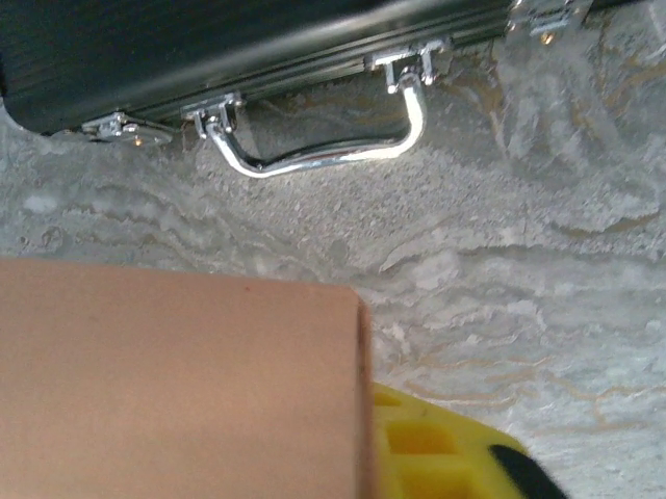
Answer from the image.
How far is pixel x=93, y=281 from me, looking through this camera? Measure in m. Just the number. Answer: 0.065
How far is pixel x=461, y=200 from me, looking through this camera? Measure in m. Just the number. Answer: 0.190
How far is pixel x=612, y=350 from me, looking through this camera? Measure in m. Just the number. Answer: 0.177
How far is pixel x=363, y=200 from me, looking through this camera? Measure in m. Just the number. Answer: 0.206
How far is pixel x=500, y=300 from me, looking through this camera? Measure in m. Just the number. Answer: 0.190
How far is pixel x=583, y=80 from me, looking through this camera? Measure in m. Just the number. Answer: 0.168
